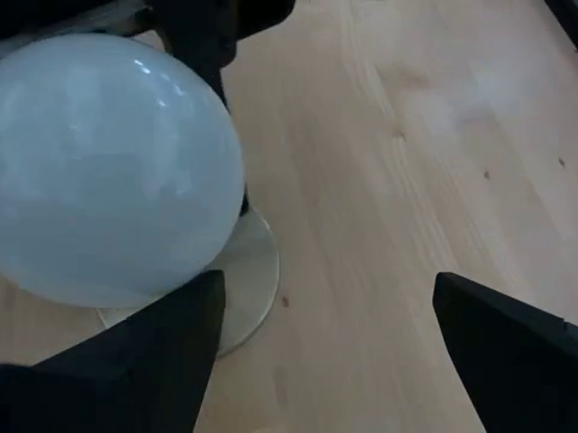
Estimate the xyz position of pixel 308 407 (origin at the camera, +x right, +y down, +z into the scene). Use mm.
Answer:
(10, 97, 199)

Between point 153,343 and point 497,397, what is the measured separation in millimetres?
71

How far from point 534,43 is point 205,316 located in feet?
1.306

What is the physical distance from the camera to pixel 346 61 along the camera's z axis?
0.302 metres

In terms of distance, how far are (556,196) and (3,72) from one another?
32.5 centimetres

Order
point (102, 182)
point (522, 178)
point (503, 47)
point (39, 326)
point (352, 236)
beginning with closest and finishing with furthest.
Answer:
1. point (102, 182)
2. point (39, 326)
3. point (352, 236)
4. point (522, 178)
5. point (503, 47)

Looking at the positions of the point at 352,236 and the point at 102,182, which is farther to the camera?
the point at 352,236

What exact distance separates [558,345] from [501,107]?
0.295 meters

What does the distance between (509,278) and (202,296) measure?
22.8 cm

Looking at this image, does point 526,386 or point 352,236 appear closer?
point 526,386

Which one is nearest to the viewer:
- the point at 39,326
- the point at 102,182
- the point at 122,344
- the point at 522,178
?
the point at 122,344

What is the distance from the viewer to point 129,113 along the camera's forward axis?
3.49 inches

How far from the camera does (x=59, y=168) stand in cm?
8.5

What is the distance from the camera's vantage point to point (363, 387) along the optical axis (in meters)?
0.207

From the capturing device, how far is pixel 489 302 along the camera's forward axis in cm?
8.5

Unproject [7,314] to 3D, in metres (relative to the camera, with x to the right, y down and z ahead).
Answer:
(-0.140, 0.049, 0.193)

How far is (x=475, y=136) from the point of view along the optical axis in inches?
11.54

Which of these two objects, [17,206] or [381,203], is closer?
[17,206]

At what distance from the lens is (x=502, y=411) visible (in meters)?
0.080

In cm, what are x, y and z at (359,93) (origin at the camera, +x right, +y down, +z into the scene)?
(5.2, -9.2, 29.2)

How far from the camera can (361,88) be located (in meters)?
0.294

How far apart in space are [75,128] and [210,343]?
0.057 meters

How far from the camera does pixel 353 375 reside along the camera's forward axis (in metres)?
0.208
